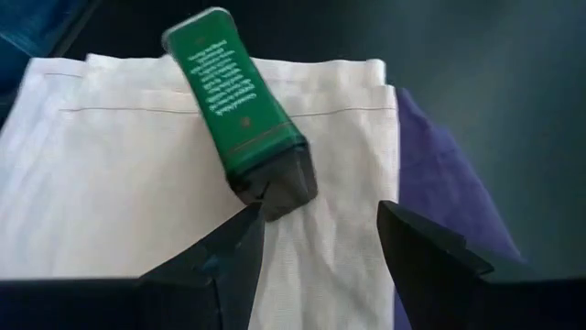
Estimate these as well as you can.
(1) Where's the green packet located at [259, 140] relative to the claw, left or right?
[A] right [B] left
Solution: [B] left
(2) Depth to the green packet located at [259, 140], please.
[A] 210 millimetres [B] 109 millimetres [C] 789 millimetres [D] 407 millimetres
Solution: [B] 109 millimetres
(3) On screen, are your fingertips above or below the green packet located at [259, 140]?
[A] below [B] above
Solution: [A] below
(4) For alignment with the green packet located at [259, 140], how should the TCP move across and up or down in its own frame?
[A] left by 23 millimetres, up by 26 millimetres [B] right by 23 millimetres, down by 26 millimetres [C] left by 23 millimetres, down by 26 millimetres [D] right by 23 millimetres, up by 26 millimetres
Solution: [A] left by 23 millimetres, up by 26 millimetres
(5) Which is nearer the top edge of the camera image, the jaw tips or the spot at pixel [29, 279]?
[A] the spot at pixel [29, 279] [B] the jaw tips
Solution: [B] the jaw tips
